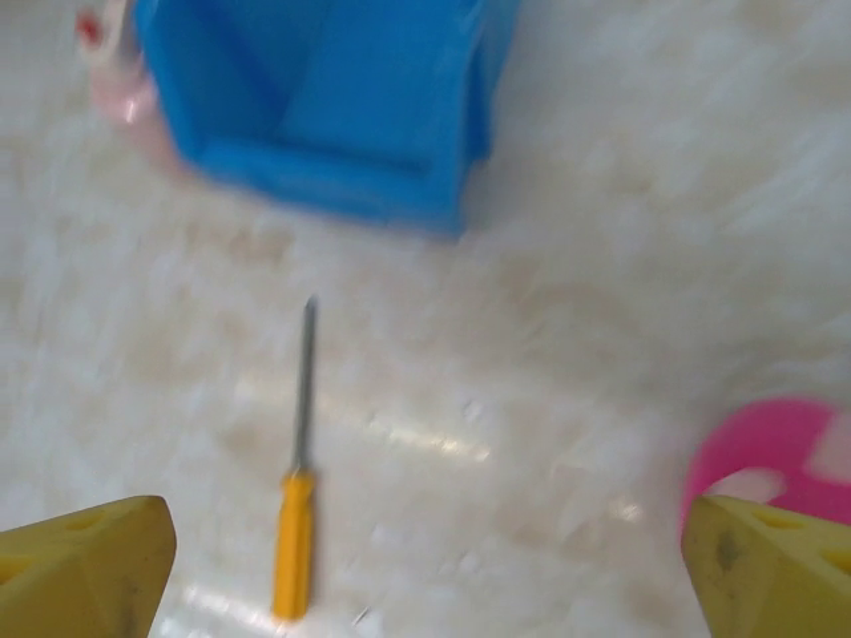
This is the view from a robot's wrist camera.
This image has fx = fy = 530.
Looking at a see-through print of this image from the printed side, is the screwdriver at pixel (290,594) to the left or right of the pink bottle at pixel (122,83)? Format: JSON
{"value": "right"}
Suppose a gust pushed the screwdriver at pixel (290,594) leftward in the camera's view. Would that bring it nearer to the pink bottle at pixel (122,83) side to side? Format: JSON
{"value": "yes"}
